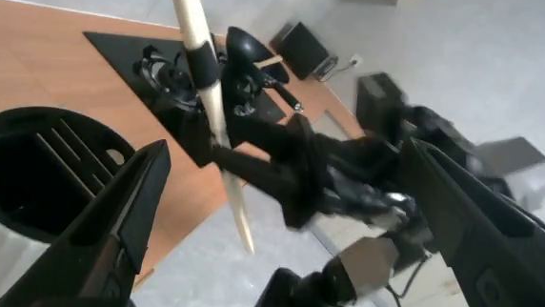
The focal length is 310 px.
hey which is further back, the point at (287, 5) or the point at (180, 170) the point at (287, 5)
Please tell me the depth of the point at (185, 173) as seen from the camera. 66.3 cm
which is nearer, the point at (71, 2) or the point at (226, 13) the point at (71, 2)
How much distance separates the camera from the point at (111, 64)? 72.0 cm
what depth is the point at (263, 15) at 150.0 cm
How far apart are the point at (263, 15) and the point at (180, 170) in real space, point to point? 110.7 cm
